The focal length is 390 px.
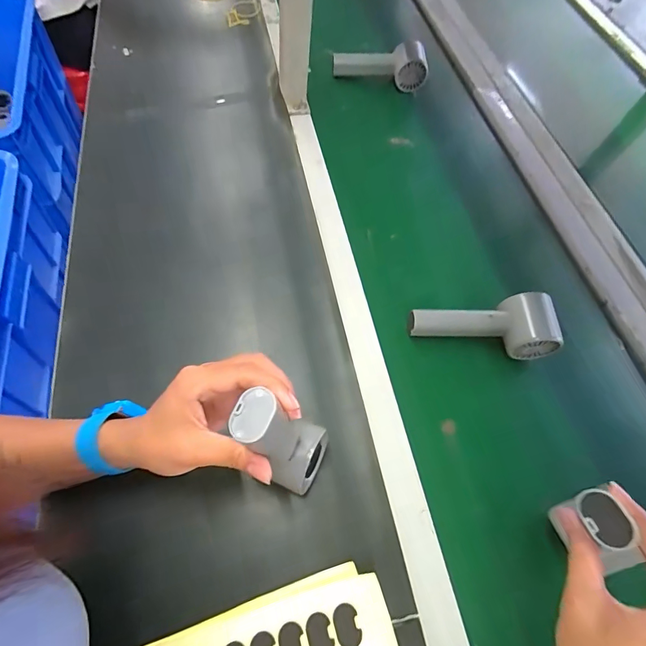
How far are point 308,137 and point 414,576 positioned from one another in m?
0.560

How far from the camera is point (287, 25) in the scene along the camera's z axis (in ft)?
1.792

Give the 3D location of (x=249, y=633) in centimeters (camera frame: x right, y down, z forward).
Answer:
(-5.7, 24.2, 30.2)

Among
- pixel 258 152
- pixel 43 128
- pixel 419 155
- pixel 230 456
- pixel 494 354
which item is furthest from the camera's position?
pixel 43 128

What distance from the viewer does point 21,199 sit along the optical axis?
2.002 feet

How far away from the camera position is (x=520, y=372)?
0.445 m

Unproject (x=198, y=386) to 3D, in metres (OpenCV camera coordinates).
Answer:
(-0.082, 0.042, 0.257)

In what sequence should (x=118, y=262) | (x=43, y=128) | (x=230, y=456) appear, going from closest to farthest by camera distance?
(x=230, y=456)
(x=118, y=262)
(x=43, y=128)

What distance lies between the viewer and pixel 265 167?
53.3cm

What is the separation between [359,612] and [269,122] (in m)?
0.624

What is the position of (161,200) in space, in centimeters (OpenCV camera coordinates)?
(-22.0, -16.7, 53.2)

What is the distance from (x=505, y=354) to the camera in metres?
0.449

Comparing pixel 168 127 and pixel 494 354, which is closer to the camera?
pixel 494 354

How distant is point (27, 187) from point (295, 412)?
66.9 centimetres

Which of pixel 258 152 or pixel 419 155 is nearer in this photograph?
pixel 258 152

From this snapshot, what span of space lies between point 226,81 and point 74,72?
67.9cm

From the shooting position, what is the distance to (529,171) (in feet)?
1.994

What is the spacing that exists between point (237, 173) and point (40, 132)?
0.523 metres

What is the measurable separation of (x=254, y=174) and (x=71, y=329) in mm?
303

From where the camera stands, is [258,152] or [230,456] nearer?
[230,456]

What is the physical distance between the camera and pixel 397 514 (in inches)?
13.93

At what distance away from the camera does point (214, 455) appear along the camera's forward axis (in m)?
0.253

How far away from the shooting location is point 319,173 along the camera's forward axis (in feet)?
1.811
